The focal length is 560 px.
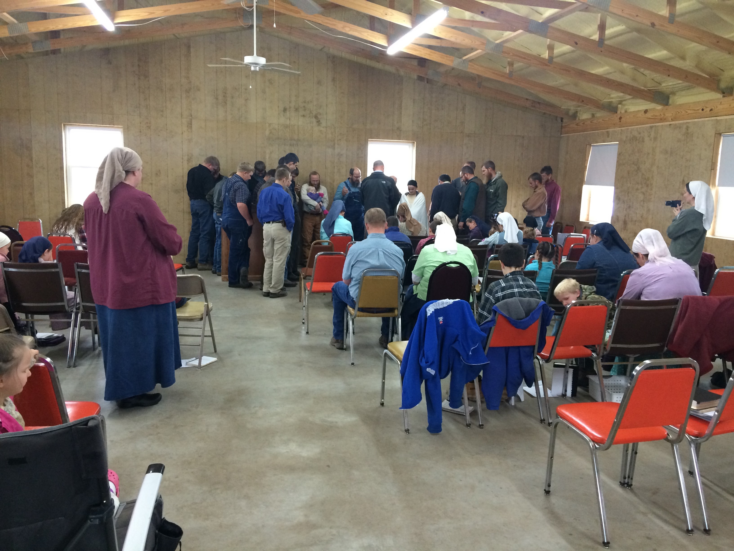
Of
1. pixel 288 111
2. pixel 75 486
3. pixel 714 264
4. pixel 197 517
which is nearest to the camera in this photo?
pixel 75 486

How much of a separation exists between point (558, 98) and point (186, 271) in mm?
7271

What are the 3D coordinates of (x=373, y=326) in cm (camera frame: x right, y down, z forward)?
(7, 53, 583)

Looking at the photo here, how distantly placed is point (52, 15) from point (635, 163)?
8957 millimetres

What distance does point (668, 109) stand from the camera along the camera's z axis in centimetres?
824

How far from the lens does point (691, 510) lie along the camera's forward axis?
2586 millimetres

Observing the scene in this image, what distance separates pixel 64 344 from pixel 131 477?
106 inches

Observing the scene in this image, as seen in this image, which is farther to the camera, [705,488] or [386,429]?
[386,429]

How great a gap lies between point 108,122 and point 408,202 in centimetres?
525

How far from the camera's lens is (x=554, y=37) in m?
6.71

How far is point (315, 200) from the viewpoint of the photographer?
866 cm

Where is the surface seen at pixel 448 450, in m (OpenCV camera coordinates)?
(0.45, 0.97, 3.11)

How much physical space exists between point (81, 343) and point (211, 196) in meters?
4.20

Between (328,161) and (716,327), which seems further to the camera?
(328,161)

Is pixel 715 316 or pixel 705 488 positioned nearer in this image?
pixel 705 488

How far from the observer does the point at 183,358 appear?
461 centimetres

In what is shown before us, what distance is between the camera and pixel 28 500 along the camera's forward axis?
1.28 metres

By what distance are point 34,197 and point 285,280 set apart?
15.4 ft

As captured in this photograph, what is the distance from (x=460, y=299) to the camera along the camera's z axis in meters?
3.25

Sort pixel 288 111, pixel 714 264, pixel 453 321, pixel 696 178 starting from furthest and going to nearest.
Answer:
pixel 288 111 > pixel 696 178 > pixel 714 264 > pixel 453 321

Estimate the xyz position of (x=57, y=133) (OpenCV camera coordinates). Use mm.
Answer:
(-5029, -2311, 9156)

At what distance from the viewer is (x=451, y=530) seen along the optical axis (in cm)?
236

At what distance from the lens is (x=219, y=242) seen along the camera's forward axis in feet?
28.1
